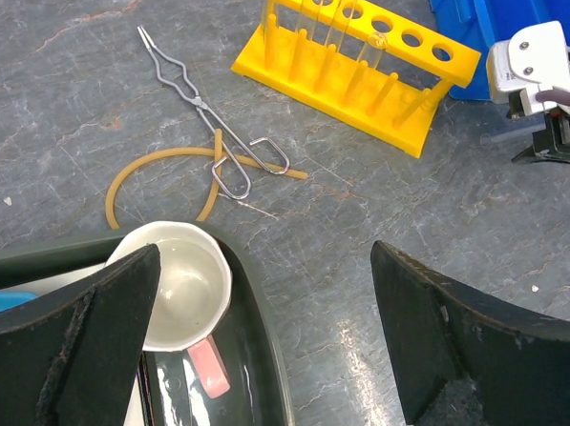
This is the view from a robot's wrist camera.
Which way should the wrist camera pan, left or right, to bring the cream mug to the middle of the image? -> left
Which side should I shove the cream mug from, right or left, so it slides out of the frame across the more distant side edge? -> left
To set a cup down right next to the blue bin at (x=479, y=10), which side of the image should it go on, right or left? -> right
